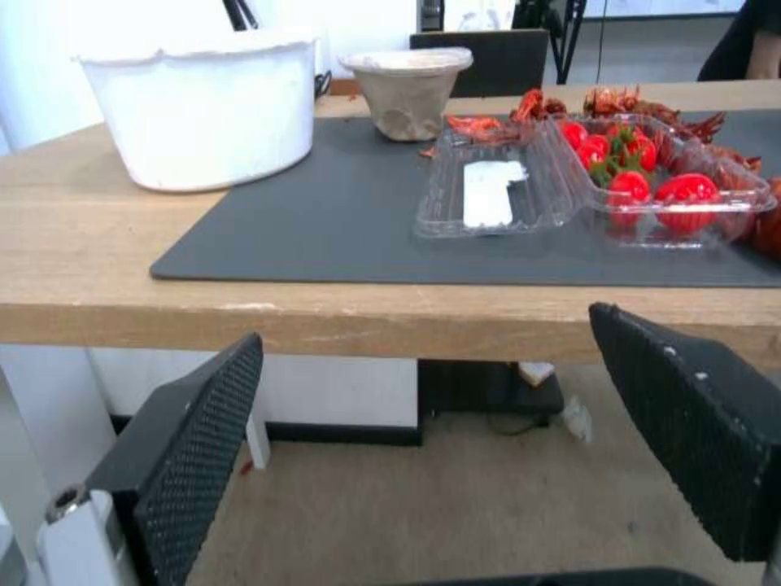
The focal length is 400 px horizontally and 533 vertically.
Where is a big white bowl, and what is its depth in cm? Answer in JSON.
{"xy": [204, 105], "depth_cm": 32.5}
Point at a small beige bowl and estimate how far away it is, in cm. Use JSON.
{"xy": [407, 89], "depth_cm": 39.9}
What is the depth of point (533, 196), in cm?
30.0
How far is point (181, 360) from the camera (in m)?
1.077
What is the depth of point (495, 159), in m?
0.377
